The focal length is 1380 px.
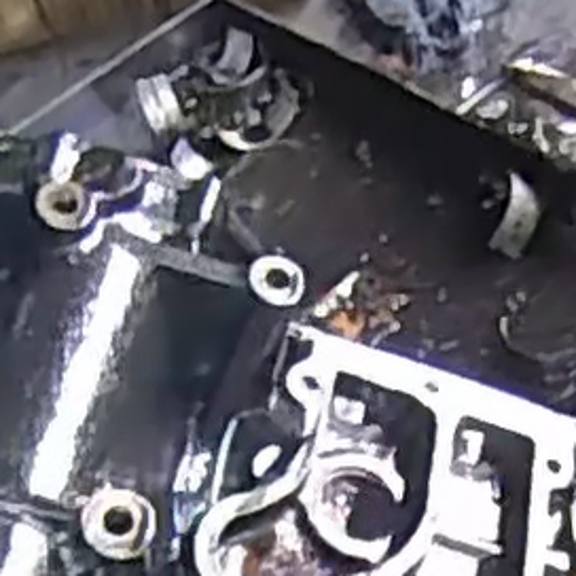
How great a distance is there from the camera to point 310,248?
101.3 centimetres

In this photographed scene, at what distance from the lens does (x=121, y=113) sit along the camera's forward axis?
3.838 ft

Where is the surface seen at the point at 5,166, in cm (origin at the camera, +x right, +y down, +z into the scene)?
(-10.7, -4.7, 54.0)

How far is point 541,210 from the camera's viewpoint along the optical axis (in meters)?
0.97

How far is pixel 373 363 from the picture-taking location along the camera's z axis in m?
0.60

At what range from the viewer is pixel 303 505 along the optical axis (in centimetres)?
58.2

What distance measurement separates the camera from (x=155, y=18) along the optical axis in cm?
119.0

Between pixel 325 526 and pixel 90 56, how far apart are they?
2.510ft

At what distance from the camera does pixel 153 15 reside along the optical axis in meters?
1.19

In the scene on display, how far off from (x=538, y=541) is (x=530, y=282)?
14.92 inches

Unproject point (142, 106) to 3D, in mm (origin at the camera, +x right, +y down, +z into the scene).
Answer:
(-119, -150, 1158)

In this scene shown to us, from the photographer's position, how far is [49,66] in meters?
1.25

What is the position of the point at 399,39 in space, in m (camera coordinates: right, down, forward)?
(0.095, -0.213, 1.174)

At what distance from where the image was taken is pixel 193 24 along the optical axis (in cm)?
116.3
